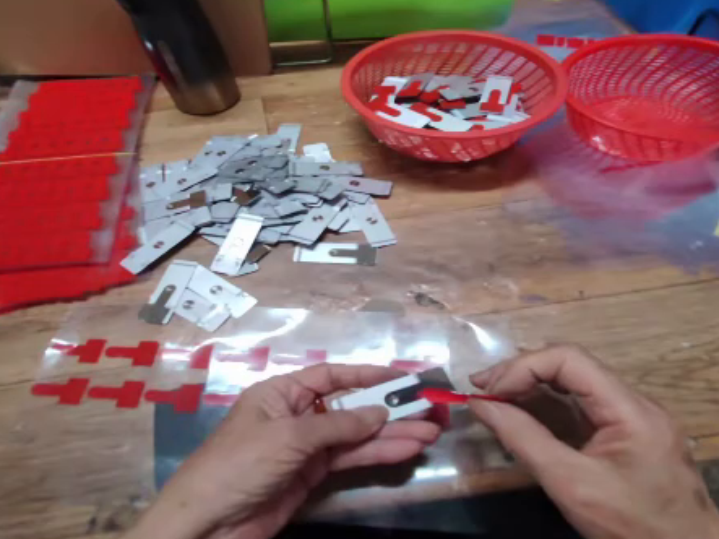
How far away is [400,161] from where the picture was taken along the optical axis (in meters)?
0.453

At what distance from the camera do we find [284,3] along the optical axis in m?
0.500

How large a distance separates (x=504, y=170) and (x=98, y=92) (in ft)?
1.443

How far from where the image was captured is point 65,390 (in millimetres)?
357

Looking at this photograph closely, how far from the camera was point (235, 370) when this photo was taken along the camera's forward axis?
0.358 meters

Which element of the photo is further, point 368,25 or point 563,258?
point 368,25

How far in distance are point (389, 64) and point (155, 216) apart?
291mm

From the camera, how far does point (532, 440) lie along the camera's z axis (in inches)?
9.43

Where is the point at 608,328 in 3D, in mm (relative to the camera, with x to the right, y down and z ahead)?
(169, 50, 369)

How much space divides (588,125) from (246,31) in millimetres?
355

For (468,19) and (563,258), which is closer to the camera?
(563,258)

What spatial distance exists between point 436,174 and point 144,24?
30.0 centimetres

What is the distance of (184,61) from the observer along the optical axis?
428 millimetres

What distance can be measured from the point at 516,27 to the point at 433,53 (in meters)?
0.172

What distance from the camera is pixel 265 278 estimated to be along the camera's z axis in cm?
39.4

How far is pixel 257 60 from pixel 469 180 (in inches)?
11.46

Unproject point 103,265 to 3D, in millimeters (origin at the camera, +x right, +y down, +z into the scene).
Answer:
(-203, -5, 400)

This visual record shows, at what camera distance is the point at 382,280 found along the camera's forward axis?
15.39 inches

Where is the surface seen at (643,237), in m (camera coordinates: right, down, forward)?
(0.220, -0.035, 0.406)

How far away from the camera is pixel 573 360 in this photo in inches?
9.19
